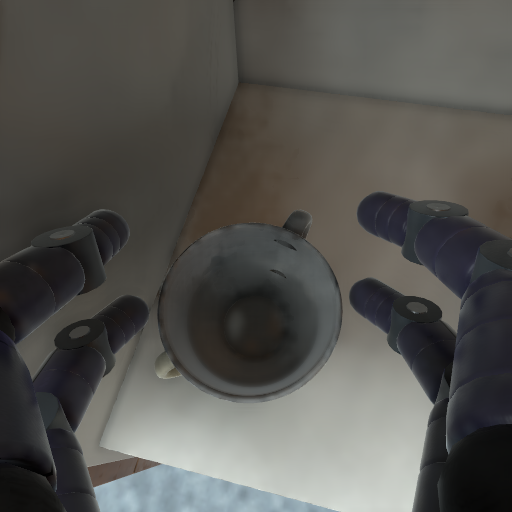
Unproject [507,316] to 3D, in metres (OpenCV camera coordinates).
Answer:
(0.047, 0.011, 0.061)

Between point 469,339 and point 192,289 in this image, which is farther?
point 192,289

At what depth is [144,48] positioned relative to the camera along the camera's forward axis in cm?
18.5

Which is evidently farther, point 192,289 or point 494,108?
point 494,108

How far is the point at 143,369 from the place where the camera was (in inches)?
9.39

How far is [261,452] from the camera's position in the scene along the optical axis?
0.697 ft

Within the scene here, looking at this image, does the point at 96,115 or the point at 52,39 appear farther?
the point at 96,115

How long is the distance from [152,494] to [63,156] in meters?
0.634

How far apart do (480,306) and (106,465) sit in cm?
29.6

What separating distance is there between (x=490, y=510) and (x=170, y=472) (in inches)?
26.63

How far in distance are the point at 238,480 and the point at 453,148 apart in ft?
1.185

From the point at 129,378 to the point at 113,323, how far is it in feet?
0.375

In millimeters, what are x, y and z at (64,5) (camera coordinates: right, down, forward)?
(-75, -98, 126)

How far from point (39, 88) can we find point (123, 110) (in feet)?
0.189

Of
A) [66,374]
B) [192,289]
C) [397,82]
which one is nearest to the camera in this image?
[66,374]

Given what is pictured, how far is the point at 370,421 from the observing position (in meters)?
0.220

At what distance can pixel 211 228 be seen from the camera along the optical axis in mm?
296

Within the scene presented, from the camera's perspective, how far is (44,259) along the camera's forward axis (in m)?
0.098

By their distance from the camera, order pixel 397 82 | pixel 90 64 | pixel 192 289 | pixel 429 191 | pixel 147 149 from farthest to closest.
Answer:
pixel 397 82 > pixel 429 191 > pixel 147 149 > pixel 192 289 > pixel 90 64

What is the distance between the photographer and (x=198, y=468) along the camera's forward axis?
20.9 cm

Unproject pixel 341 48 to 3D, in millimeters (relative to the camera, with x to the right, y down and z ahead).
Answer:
(90, -219, 341)

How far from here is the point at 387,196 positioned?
133mm

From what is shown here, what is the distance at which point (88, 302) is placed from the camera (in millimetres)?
177
